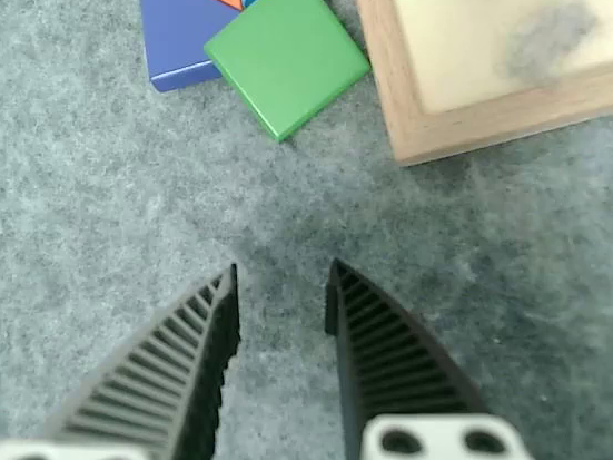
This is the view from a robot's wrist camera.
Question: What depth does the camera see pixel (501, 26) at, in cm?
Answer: Approx. 13.9 cm.

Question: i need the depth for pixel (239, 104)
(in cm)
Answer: Approx. 15.5 cm.

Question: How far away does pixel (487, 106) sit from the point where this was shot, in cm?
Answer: Approx. 13.1 cm.

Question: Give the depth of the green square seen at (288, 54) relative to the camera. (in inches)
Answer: Approx. 5.6 in.

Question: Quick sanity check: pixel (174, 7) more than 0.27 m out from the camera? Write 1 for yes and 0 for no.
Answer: 0

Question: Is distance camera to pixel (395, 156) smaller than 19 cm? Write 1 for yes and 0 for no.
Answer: 1

